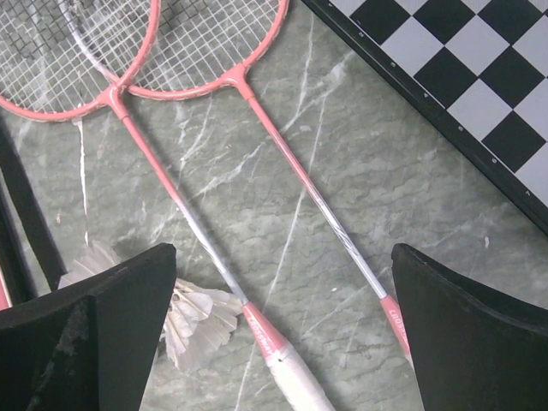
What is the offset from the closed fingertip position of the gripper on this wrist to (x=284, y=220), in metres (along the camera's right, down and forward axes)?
(0.006, -0.005, 0.163)

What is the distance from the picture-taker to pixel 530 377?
0.192 ft

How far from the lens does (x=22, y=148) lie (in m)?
0.345

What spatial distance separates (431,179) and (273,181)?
13.1cm

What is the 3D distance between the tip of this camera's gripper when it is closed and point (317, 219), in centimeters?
16.3

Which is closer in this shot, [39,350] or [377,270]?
[39,350]

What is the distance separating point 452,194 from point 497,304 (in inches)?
9.39

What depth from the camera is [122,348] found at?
0.107 metres

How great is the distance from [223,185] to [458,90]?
204 millimetres

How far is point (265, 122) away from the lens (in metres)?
0.308

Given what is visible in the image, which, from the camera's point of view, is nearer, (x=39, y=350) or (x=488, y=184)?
(x=39, y=350)

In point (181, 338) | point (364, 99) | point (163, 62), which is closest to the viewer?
point (181, 338)

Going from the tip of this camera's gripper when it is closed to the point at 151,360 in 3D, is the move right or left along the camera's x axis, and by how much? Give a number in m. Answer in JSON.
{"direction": "left", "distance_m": 0.045}

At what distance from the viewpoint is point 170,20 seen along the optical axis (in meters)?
0.334

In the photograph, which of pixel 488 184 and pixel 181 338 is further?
pixel 488 184

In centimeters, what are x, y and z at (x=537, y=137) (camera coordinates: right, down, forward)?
(20.2, -5.2, 27.1)

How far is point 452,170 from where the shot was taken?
0.975 ft

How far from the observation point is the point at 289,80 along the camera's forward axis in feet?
1.044

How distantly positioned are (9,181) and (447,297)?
0.379m

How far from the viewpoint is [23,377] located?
7.0 centimetres

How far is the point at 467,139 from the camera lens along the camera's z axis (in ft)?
0.909

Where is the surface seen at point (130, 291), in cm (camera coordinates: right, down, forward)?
(-4.2, 2.5, 11.2)

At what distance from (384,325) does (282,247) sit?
10.4 cm

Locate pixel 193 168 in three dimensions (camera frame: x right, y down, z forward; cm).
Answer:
(-6.8, -3.2, 32.5)

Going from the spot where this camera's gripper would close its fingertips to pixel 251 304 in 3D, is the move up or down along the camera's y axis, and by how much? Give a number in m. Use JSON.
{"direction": "down", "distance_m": 0.061}

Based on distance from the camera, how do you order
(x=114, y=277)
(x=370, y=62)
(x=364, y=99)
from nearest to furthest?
(x=114, y=277) → (x=370, y=62) → (x=364, y=99)

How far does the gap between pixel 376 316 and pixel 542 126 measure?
0.196 metres
